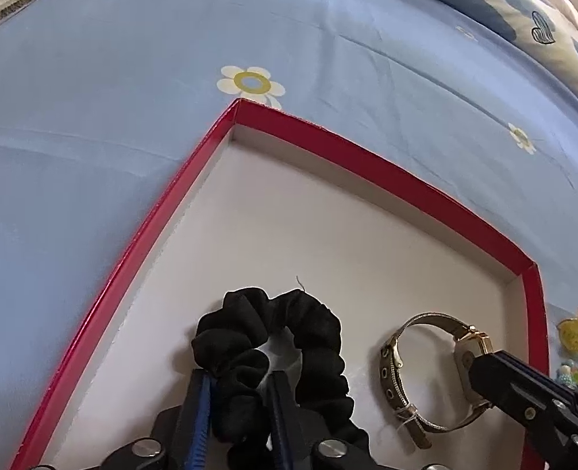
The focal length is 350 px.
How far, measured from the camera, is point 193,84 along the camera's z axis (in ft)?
0.694

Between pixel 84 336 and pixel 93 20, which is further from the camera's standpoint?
pixel 93 20

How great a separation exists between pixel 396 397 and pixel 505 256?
0.414 feet

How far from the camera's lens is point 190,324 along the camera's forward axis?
0.130 meters

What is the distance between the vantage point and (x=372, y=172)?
190 mm

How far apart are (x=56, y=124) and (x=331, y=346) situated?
0.612ft

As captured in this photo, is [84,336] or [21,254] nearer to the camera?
[84,336]

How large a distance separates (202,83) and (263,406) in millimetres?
196

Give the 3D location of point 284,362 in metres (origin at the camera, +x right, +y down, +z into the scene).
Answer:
(-0.001, 0.048, 0.128)

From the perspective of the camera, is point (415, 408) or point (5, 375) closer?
point (5, 375)

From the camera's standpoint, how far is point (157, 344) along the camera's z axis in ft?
0.396

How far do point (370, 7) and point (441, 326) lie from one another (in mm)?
427

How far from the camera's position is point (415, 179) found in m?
0.186

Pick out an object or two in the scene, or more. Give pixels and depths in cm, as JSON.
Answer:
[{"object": "black fabric scrunchie", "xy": [283, 350], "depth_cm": 13.1}]

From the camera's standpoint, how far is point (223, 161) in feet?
0.594

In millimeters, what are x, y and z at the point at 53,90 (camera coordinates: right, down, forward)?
(-146, -102, 180)

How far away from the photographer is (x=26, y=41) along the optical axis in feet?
0.675

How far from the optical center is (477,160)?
0.271 m
